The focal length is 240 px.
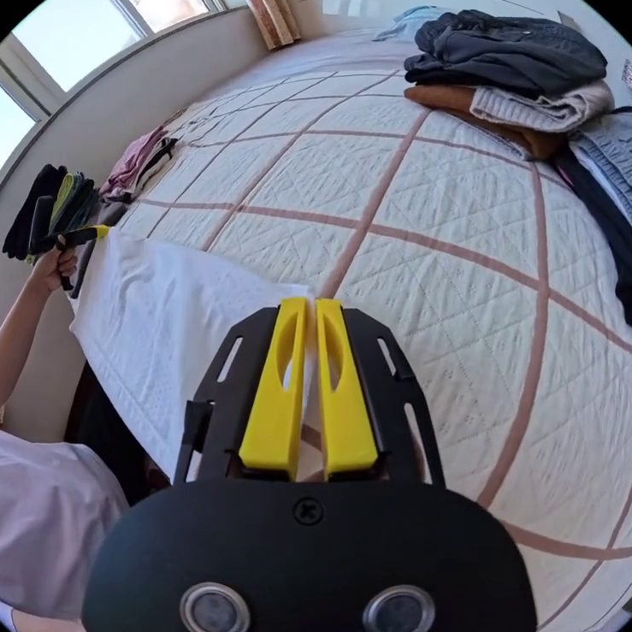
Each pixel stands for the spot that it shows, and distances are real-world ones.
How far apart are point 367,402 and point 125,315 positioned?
366 mm

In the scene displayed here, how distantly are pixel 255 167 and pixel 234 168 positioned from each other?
4.7cm

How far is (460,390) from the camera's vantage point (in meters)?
0.15

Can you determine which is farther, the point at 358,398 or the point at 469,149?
the point at 469,149

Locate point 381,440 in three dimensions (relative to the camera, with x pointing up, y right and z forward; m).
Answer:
(-0.035, 0.019, 0.061)

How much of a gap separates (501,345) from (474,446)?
0.255 feet

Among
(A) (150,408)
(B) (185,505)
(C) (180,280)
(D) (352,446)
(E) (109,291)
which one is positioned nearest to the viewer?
(B) (185,505)

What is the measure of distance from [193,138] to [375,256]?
0.68 metres

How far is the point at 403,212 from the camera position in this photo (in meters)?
0.22

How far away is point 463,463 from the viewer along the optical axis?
0.412 ft

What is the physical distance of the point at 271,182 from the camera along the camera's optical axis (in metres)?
0.30

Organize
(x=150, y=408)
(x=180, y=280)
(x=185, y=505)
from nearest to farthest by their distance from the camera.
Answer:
(x=185, y=505) < (x=150, y=408) < (x=180, y=280)

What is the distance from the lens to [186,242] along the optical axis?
11.81 inches

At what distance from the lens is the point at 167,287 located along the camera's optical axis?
0.26 m

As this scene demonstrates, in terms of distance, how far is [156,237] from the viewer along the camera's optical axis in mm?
340

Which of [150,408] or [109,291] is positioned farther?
[109,291]

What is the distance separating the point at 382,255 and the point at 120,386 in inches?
14.02

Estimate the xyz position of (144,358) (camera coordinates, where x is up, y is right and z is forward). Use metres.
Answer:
(-0.048, -0.207, 0.243)

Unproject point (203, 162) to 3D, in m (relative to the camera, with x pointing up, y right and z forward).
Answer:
(0.320, -0.229, 0.411)

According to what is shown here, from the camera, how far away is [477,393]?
0.14 meters

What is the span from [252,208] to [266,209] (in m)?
0.02

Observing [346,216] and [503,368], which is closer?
[503,368]

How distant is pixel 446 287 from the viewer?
0.18 meters
